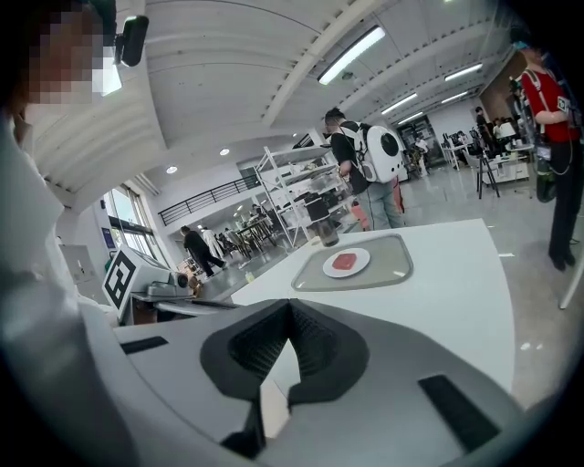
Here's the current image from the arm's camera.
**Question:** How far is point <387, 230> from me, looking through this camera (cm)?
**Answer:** 48.7 cm

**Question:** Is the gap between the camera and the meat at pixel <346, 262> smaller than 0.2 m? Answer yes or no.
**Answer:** No

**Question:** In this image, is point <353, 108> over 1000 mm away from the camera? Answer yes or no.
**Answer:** Yes

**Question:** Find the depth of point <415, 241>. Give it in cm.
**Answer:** 33.4 cm

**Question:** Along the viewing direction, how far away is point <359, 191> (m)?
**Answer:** 1.135 m

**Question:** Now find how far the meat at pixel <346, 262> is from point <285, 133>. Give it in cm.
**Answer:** 339.4 cm

